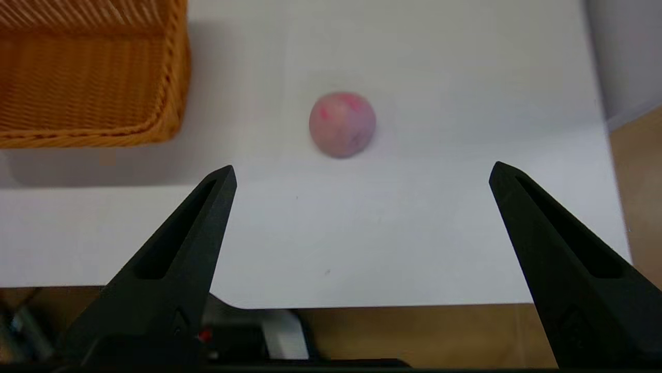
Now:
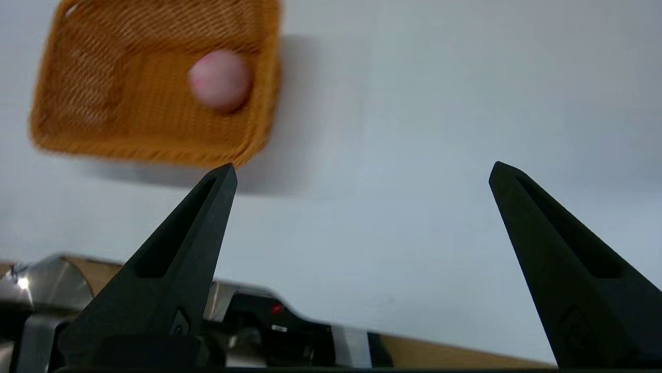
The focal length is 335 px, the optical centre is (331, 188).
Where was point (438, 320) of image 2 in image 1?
[373, 284]
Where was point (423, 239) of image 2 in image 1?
[350, 208]
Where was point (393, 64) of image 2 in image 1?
[305, 47]
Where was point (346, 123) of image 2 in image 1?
[264, 104]
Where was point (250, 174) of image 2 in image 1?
[162, 164]
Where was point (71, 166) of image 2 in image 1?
out of view
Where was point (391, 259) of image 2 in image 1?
[321, 232]
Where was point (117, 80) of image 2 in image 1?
out of view
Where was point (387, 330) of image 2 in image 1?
[324, 305]
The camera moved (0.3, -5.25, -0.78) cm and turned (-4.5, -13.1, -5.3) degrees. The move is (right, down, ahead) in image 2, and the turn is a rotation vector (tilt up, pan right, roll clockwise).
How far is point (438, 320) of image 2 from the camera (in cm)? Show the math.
Match in image 1: (373, 284)
Lens distortion: small
Without the rotation = (373, 284) rotated by (4.5, 13.1, 5.3) degrees = (444, 268)
Shift in y = 268 - 320 = -52 px
Pixels from centre = 268 - 188 = 80 px
Depth = (focal length * move down - pixels from centre * move ahead) / shift = (335 * (-5.25) - 80 * (-0.78)) / (-52) = (-1758.75 - (-62.4)) / (-52) = -1696.35 / (-52) = 32.6 cm
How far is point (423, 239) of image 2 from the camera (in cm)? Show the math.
Match in image 1: (350, 208)
Lens distortion: small
Without the rotation = (350, 208) rotated by (4.5, 13.1, 5.3) degrees = (428, 187)
Shift in y = 187 - 239 = -52 px
Pixels from centre = 187 - 188 = -1 px
Depth = (focal length * move down - pixels from centre * move ahead) / shift = (335 * (-5.25) - (-1) * (-0.78)) / (-52) = (-1758.75 - 0.78) / (-52) = -1759.53 / (-52) = 33.8 cm
